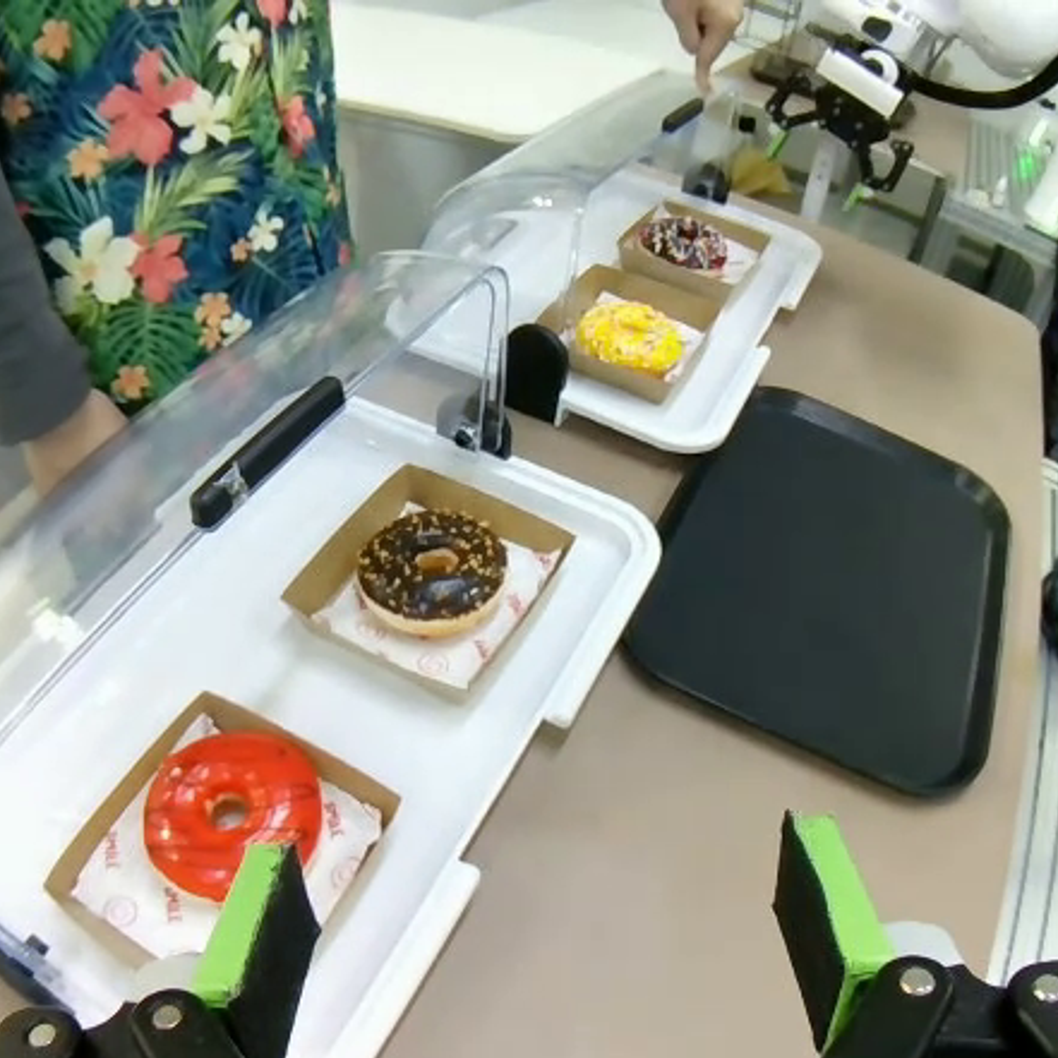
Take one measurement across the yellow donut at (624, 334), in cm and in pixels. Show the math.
Physical size ~ 9.1 cm
Edges: (579, 321), (681, 348)
Size in pixels = sqrt((681 - 579)**2 + (348 - 321)**2) = 106 px
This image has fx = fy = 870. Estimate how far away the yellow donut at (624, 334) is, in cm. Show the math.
Depth = focal length * physical size / size in pixels = 870 * 9.1 / 106 = 74.7 cm
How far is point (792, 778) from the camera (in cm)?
49.1
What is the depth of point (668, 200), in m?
0.932
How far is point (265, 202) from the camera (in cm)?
62.5
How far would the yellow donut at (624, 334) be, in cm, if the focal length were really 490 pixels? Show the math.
Depth = focal length * physical size / size in pixels = 490 * 9.1 / 106 = 42.1 cm
